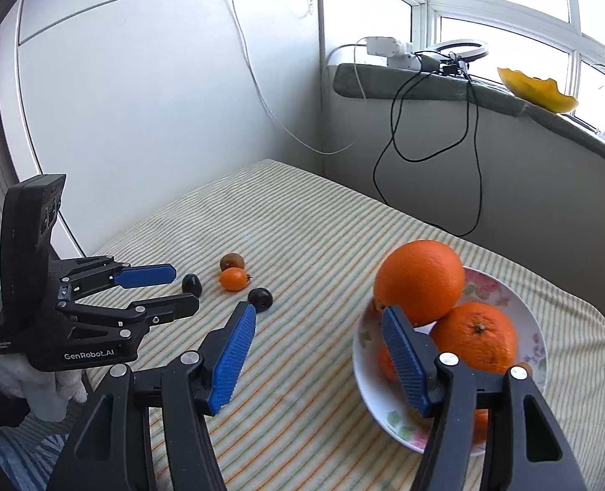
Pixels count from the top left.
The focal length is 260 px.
[request] How far away from the viewer does the point at (385, 448) sit? A rough figure will do. Tell me briefly.
[reply] It's about 13 cm away.
[request] Okay, how far behind the point at (238, 346) does the point at (358, 118) sit? A rough figure will do. Tell me briefly.
[reply] The point at (358, 118) is 43 cm farther back.
[request] depth of the point at (391, 290)
A rough figure will do. Tell me briefly.
[reply] That's 16 cm.
[request] farther from camera: the point at (208, 241) or the point at (219, 211)? Tell me briefly.
[reply] The point at (219, 211) is more distant.
[request] Would you say the point at (260, 266) sits under 13 cm away from the camera?
[reply] no
[request] Please compute the straight-line distance between the point at (358, 118) and the point at (208, 241). A rough figure will do. Tell me briefly.
[reply] I get 42 cm.
[request] Can you estimate how far the point at (219, 211) is from the point at (385, 448)? A rough figure will do. Tell me briefly.
[reply] Straight line: 36 cm.
